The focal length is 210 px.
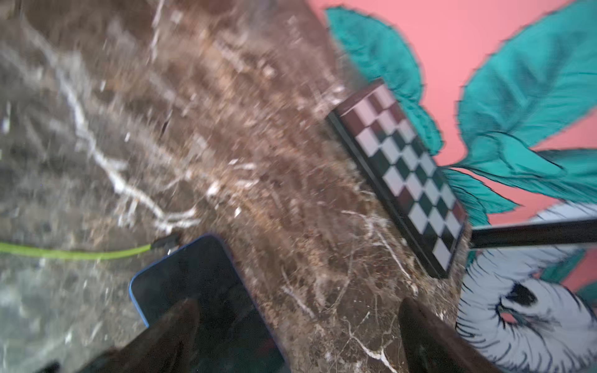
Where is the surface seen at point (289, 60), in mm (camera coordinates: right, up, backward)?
(-10, 173, -295)

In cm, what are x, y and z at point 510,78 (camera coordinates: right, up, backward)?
(31.4, 15.6, -30.6)

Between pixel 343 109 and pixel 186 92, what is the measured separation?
0.188 meters

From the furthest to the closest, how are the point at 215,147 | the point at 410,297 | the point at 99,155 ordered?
the point at 410,297
the point at 215,147
the point at 99,155

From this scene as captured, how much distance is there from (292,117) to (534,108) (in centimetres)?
36.3

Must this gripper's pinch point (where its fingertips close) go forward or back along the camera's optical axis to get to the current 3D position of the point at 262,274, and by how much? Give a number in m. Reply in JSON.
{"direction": "forward", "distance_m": 0.112}

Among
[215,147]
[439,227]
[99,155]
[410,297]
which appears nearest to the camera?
[99,155]

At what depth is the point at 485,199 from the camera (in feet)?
1.416

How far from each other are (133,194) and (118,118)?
0.064 meters

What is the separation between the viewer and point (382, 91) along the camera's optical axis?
1.109 ft

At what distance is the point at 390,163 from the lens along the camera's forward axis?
0.303m

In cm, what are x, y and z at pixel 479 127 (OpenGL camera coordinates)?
(32.0, 10.4, -36.4)

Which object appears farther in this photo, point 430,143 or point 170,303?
point 430,143

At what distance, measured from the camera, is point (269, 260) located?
0.700 ft

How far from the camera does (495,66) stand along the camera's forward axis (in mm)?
307

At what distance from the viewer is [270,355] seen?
18.7 cm

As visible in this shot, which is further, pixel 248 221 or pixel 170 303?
pixel 248 221

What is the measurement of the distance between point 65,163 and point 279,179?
0.176m

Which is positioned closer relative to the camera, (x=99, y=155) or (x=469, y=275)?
(x=99, y=155)

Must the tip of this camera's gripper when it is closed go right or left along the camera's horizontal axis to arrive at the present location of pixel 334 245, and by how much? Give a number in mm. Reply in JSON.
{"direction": "right", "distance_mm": 47}

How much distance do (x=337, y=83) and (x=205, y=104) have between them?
0.213 m

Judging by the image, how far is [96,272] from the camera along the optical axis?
0.494 feet

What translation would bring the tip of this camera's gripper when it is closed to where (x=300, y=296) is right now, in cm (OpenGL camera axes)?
(0.4, -5.2, -12.4)

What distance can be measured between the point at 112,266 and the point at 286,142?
195mm

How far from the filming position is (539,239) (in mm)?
395

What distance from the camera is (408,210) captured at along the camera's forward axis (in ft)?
0.974

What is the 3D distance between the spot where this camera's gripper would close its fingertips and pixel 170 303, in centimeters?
12.2
